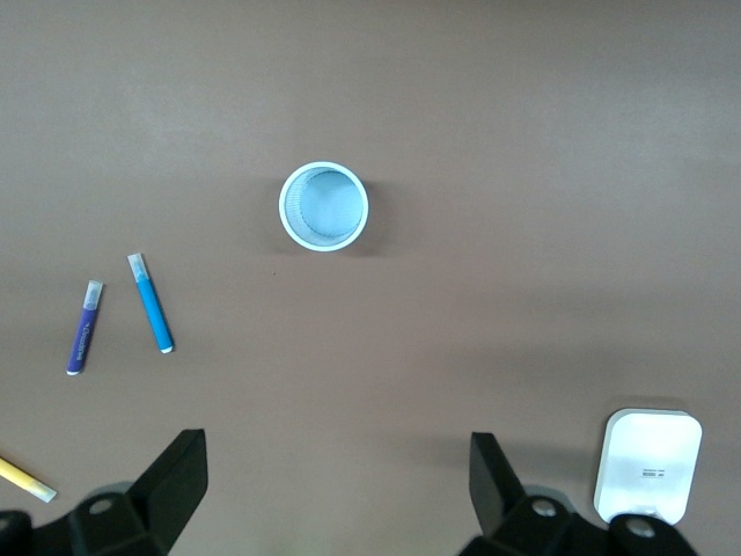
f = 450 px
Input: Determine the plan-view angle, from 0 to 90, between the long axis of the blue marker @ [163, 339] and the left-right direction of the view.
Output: 74°.
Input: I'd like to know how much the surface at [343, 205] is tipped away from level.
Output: 6°.
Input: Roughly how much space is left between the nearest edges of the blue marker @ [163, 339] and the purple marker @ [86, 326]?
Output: 47 mm.
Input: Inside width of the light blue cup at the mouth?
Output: 81 mm.
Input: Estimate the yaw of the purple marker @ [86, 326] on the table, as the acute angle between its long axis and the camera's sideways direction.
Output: 70°.
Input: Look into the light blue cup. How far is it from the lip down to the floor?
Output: 91 mm.
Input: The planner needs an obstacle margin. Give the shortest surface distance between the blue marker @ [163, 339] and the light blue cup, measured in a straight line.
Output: 208 mm.
